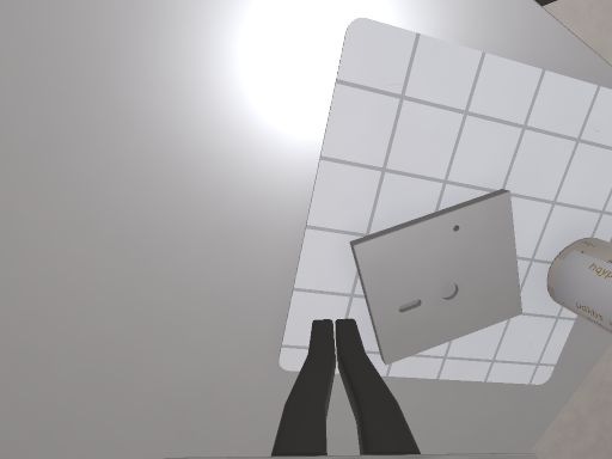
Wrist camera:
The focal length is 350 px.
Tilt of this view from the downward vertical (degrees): 19°
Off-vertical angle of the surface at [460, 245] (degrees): 90°
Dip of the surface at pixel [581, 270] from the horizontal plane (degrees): 90°
